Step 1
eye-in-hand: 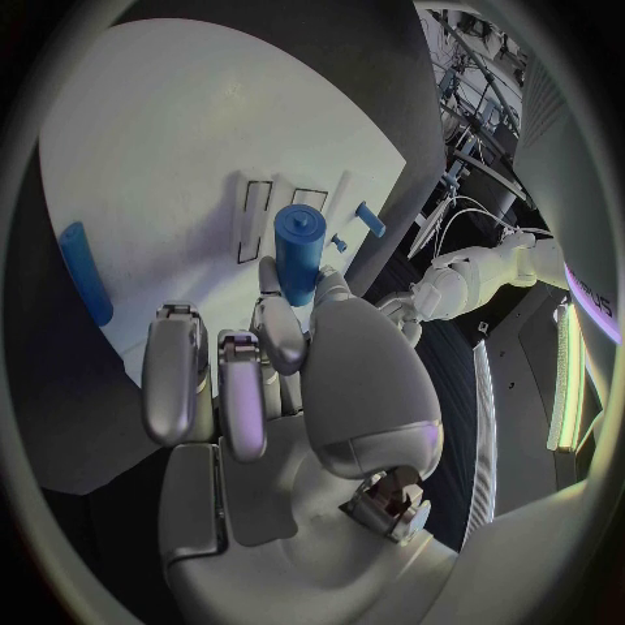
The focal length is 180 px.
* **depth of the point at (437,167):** 384 millimetres
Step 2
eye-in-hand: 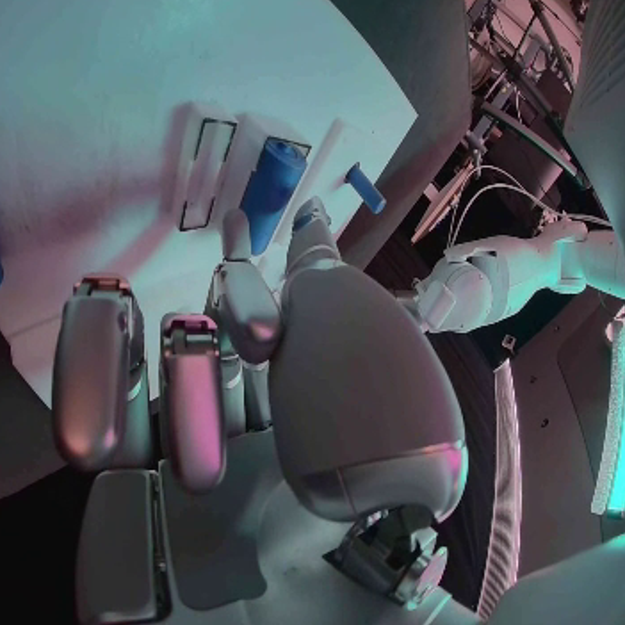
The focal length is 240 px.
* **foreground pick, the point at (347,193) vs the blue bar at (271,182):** the blue bar at (271,182)
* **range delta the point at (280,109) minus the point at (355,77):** -21 millimetres
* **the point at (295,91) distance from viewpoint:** 114 millimetres
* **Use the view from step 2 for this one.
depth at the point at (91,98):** 47 millimetres
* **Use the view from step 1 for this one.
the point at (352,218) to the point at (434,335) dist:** 1984 millimetres
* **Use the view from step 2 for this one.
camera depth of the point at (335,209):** 266 millimetres
